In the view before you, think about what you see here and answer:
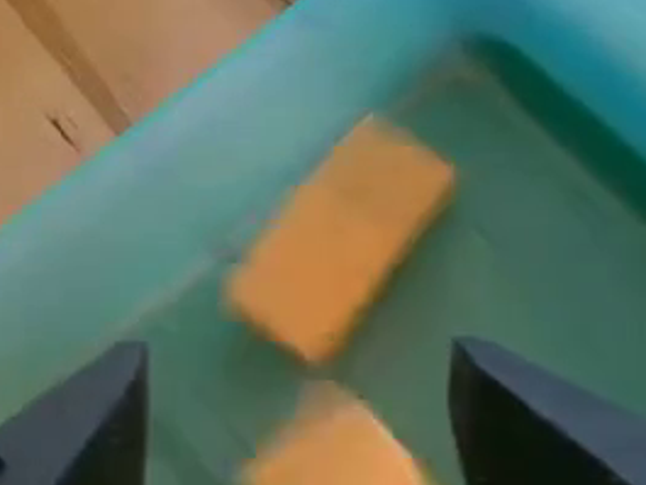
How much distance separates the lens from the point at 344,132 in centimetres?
22.5

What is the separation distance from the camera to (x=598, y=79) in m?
0.199

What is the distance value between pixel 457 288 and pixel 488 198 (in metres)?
0.027

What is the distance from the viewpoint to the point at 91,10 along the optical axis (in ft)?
0.826

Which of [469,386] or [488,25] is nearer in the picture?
[469,386]

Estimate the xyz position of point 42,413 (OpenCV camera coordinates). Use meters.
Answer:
(-0.029, 0.017, 0.078)

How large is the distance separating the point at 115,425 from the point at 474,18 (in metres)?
0.162

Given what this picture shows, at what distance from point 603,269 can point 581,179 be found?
0.084ft

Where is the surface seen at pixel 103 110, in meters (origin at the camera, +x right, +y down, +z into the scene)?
(-0.068, -0.041, 0.240)

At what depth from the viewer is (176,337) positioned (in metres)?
0.213

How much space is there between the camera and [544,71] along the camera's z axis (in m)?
0.215

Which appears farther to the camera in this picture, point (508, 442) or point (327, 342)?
point (327, 342)

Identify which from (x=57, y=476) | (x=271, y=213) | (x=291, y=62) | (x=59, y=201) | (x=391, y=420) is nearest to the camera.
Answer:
(x=57, y=476)

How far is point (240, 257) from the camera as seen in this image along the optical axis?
22.1cm

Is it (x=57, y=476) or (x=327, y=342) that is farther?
(x=327, y=342)

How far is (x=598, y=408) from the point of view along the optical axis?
8.7 cm

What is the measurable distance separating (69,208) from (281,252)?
0.191 feet

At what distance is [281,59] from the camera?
0.178 metres

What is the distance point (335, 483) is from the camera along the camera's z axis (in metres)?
0.166

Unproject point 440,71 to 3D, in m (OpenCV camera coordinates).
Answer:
(0.032, -0.048, 0.229)

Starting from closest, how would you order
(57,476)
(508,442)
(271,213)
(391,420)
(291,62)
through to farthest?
1. (57,476)
2. (508,442)
3. (291,62)
4. (391,420)
5. (271,213)

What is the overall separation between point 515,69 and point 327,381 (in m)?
0.099
